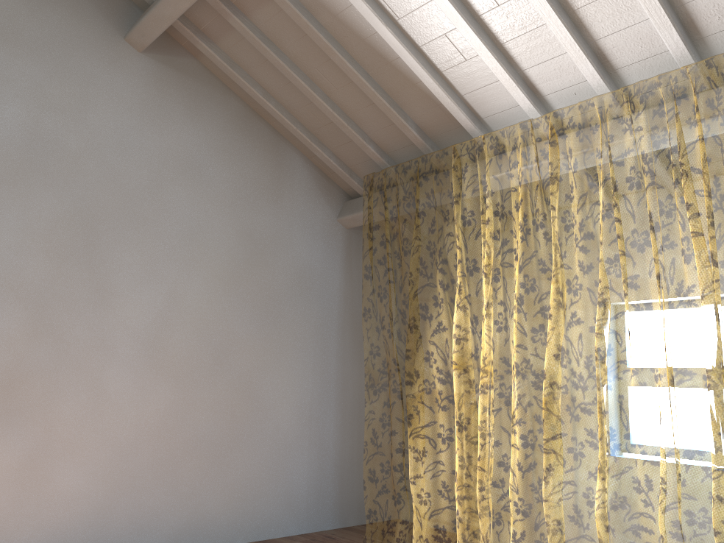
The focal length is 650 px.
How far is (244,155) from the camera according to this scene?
4.73 meters

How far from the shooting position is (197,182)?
4.46 metres

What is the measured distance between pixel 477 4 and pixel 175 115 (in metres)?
2.17

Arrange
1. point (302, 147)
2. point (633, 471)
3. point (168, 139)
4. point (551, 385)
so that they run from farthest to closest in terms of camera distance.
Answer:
point (551, 385) > point (633, 471) > point (302, 147) > point (168, 139)

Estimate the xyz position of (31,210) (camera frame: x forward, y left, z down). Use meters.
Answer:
(3.76, 1.91, -0.35)

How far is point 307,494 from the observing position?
4757 millimetres

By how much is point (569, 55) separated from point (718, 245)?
8535mm

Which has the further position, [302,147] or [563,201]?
[563,201]

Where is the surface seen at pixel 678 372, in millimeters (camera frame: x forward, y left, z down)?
(10733, -5211, 1664)

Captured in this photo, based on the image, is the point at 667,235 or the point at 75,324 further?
the point at 667,235

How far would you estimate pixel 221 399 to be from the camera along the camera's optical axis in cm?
440

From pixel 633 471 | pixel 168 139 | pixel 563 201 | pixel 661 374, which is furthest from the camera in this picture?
pixel 563 201

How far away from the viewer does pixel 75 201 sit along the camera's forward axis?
3923 millimetres

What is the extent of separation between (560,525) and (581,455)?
7969 millimetres

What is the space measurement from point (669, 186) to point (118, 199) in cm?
983

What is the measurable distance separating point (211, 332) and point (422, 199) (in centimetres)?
1048

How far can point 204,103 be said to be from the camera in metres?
4.57

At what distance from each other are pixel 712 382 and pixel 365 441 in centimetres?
865

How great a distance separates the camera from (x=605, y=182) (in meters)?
11.9

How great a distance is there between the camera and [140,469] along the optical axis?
4.00 metres

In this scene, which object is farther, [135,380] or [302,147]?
[302,147]

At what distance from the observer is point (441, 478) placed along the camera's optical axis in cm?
1362

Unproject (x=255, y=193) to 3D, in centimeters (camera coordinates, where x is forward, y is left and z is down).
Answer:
(476, 78, -57)
